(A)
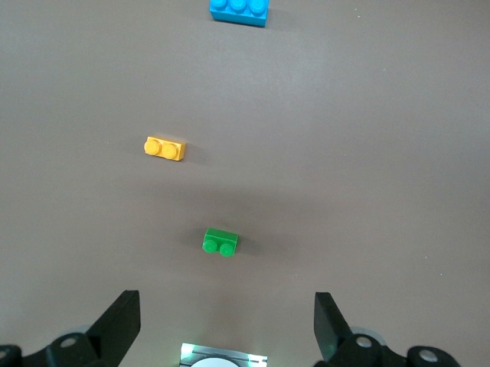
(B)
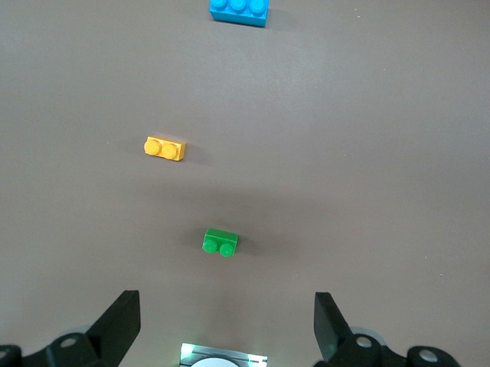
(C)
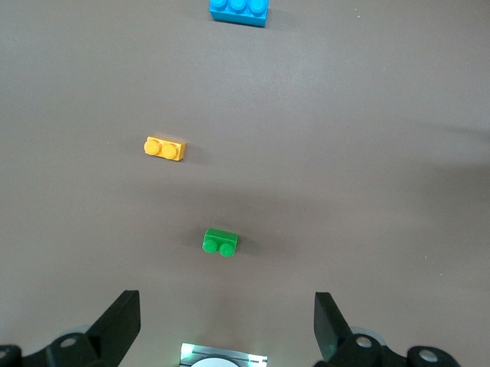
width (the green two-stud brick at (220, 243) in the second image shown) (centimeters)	4.4
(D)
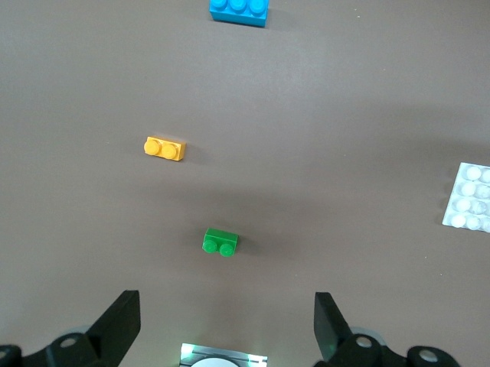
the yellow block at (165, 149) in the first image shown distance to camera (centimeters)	52.7
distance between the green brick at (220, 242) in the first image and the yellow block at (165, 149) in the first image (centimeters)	20.0
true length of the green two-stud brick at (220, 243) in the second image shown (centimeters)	6.3
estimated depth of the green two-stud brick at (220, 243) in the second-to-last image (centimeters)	56.4
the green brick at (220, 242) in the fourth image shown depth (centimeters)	56.5
